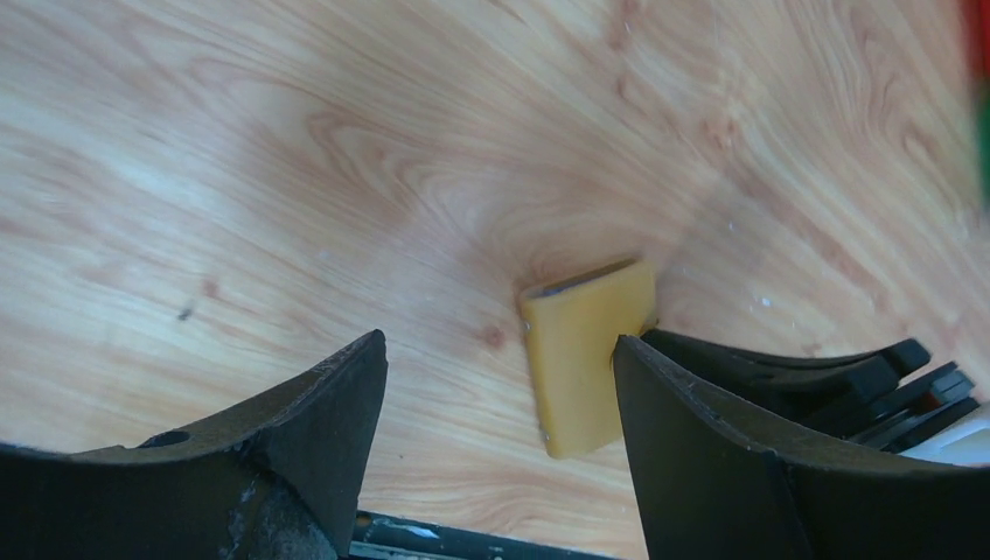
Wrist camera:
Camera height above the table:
22.5 cm
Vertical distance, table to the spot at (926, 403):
14.4 cm
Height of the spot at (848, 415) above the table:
13.6 cm
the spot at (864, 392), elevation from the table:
13.7 cm
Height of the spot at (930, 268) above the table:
0.0 cm
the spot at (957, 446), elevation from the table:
15.6 cm
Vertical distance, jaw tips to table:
10.0 cm
